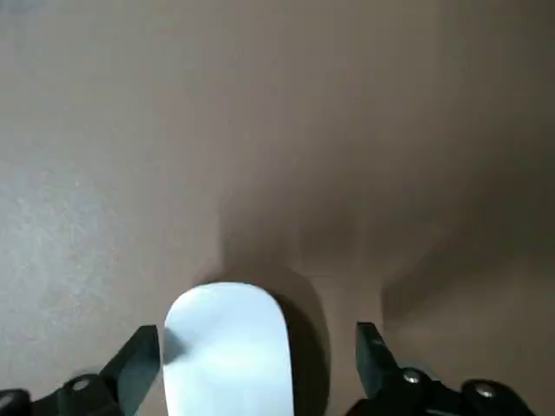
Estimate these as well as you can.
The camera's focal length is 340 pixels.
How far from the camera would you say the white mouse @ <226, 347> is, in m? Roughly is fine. Roughly 0.15 m from the viewpoint.
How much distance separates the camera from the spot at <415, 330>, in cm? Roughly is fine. I'd estimate 16 cm.
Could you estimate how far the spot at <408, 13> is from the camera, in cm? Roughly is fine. I'd estimate 13 cm.
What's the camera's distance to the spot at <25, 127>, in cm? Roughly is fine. Depth: 14 cm.
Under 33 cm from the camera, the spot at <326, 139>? yes
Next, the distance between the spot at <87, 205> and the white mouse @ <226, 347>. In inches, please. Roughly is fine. Approximately 4 in.
